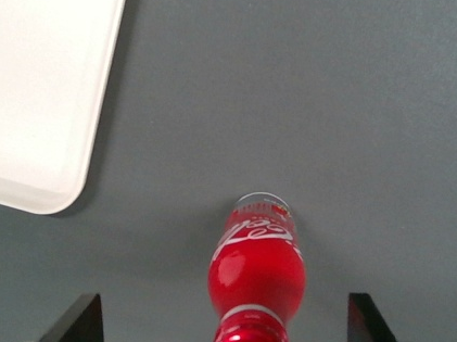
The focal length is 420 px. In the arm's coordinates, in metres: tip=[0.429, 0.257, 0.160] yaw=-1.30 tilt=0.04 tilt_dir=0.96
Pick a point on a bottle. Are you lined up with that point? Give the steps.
Bottle: pixel (257, 268)
Where the gripper would land: (231, 249)
Gap right in the image ≈ 0.013 m
Gap up in the image ≈ -0.005 m
Image right, in the arm's axes = (cos(yaw), sin(yaw)) = (cos(-1.30), sin(-1.30)) = (0.267, -0.964)
Image up, in the arm's axes = (-sin(yaw), cos(yaw)) = (0.964, 0.267)
Move = gap right × image right + gap up × image up = 0.013 × (0.267, -0.964) + (-0.005) × (0.964, 0.267) = (-0.001, -0.014) m
New position = tip + move = (0.429, 0.257) + (-0.001, -0.014) = (0.428, 0.243) m
Length of the move = √((-0.001)² + (-0.014)²) = 0.014 m
Lined up (within 0.02 m)? 0.014 < 0.02, so yes
